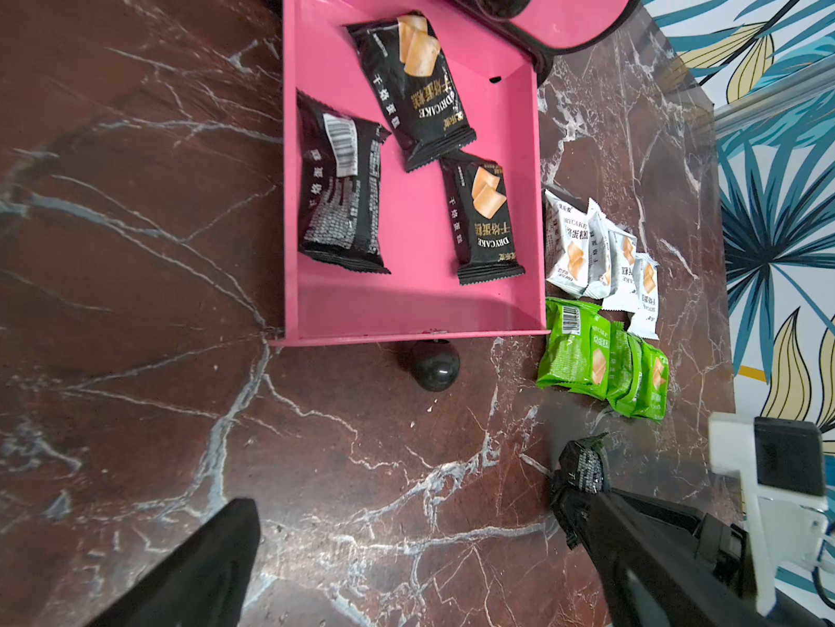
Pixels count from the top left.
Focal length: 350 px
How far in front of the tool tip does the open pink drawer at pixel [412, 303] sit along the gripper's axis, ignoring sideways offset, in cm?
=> around 13.2 centimetres
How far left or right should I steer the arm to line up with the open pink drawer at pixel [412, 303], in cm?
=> 0.7 centimetres left
